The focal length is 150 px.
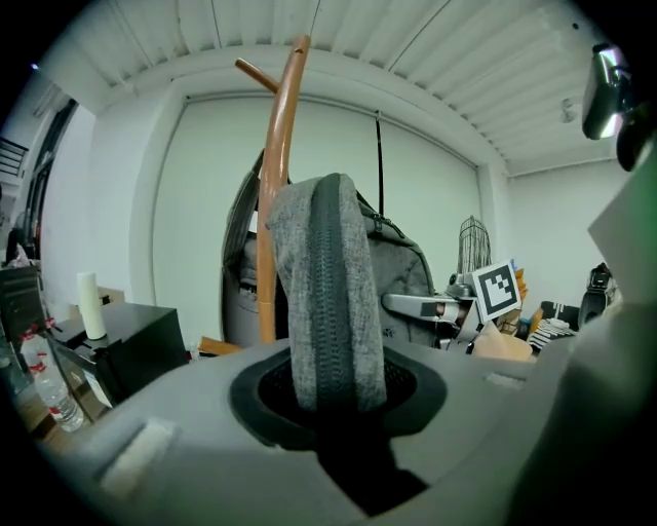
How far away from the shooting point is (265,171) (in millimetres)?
141

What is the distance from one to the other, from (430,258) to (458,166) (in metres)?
1.387

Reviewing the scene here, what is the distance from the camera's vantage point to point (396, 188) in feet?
3.983

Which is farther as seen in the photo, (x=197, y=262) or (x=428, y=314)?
(x=197, y=262)

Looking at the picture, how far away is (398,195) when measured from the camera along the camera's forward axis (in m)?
1.221

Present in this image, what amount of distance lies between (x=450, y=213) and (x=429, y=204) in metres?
0.358

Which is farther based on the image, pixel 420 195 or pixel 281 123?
pixel 420 195

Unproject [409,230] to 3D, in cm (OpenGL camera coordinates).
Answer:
(69.3, 26.8, -126.0)

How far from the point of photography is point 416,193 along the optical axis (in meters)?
1.274

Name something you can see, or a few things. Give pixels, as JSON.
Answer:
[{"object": "rack pole", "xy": [268, 247]}, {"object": "backpack", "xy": [329, 297]}]

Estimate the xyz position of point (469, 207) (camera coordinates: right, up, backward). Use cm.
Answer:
(180.3, 70.1, -153.9)

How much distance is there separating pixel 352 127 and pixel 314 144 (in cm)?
41.4

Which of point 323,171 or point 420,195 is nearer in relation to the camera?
point 323,171

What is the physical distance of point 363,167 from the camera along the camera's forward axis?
112.8 cm

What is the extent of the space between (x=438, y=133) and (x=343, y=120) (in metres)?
1.153

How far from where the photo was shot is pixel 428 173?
1.318 meters

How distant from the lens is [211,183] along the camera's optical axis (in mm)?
835

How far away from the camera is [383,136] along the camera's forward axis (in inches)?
45.93
